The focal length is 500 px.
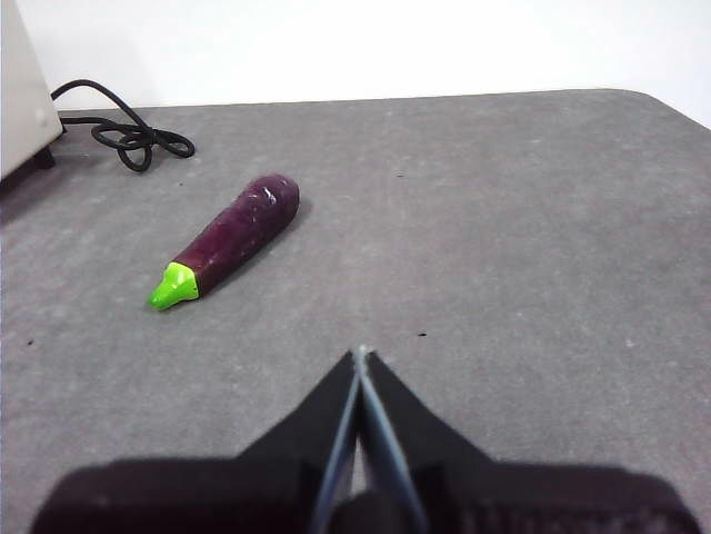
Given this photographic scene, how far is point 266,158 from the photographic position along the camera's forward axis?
56.5cm

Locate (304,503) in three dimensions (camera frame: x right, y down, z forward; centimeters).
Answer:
(-0.7, 2.9, 6.1)

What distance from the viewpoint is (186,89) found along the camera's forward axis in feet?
2.45

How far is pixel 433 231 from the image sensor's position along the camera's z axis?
0.42 metres

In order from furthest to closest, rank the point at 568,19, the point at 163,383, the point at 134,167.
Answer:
the point at 568,19 > the point at 134,167 > the point at 163,383

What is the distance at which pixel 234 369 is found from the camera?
0.956 ft

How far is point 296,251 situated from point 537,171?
0.27 m

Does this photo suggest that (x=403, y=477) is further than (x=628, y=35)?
No

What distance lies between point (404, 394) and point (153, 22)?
746mm

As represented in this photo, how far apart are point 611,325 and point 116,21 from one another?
71.9 centimetres

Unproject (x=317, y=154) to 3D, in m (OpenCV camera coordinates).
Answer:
(-0.054, -0.127, 0.570)

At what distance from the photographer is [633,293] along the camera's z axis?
340mm

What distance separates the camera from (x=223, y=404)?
27.0 cm

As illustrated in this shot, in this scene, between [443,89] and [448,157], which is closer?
[448,157]

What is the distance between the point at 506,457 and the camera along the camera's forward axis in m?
0.24

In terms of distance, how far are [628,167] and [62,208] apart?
1.816 feet

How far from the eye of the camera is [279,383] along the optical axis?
0.28m

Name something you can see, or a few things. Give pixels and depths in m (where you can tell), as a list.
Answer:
- cord (123, 134)
- eggplant (229, 238): 0.361 m
